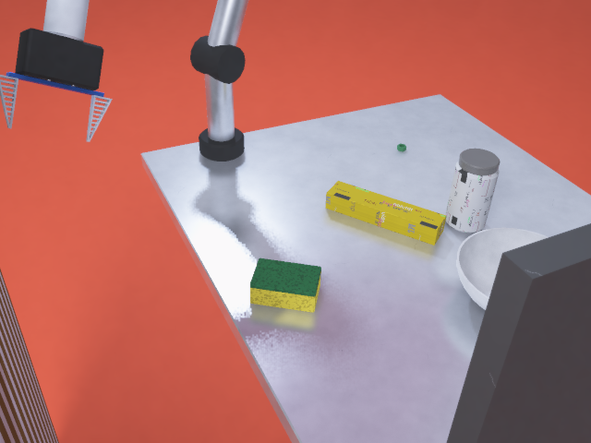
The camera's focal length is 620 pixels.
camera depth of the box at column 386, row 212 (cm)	99.4
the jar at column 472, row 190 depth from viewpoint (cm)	95.5
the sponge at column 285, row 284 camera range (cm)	84.4
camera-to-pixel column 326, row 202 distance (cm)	104.6
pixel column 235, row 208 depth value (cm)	104.7
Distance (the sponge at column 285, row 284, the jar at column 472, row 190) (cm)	33.6
